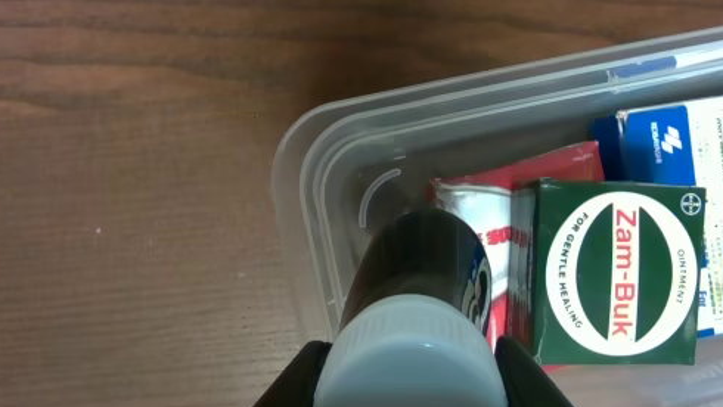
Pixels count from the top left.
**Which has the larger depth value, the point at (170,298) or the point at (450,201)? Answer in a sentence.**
Seen from the camera, of the point at (170,298) and the point at (450,201) the further one is the point at (170,298).

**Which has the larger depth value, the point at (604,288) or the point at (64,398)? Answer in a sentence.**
Seen from the camera, of the point at (604,288) and the point at (64,398) the further one is the point at (64,398).

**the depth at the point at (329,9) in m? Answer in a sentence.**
From the viewpoint of this photo, the point at (329,9) is 0.220 m away.

